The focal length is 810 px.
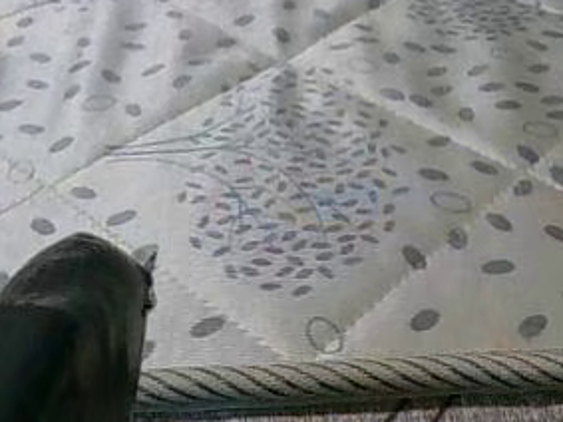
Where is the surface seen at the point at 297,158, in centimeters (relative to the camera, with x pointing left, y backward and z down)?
(-0.5, -25.8, -1.6)

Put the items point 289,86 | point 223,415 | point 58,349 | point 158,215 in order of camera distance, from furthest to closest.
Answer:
point 289,86 > point 158,215 > point 223,415 > point 58,349

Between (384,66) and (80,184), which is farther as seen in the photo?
(384,66)

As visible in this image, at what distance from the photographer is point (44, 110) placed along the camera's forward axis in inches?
10.97

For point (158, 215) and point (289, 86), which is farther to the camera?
point (289, 86)

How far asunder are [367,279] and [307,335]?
0.025 m

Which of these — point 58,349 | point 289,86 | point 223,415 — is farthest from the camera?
point 289,86

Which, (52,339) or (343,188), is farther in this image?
(343,188)

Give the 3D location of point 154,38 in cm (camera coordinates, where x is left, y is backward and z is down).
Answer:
(4.9, -31.6, -6.6)

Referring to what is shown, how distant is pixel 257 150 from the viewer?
0.858 ft

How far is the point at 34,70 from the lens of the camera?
0.979 feet

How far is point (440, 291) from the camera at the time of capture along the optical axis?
21.5cm

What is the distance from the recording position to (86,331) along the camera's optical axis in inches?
2.97

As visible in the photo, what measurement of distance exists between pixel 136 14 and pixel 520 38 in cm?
15.2

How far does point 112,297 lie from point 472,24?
269mm

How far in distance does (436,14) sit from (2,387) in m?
0.294

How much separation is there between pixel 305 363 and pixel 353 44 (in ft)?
0.512

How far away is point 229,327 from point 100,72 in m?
0.131

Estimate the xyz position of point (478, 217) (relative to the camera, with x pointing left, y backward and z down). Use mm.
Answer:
(-58, -237, 2)

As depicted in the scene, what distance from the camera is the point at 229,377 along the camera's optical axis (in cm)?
19.3

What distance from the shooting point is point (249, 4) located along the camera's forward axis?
1.100ft

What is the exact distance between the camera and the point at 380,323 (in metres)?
0.207

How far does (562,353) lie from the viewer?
0.193 meters
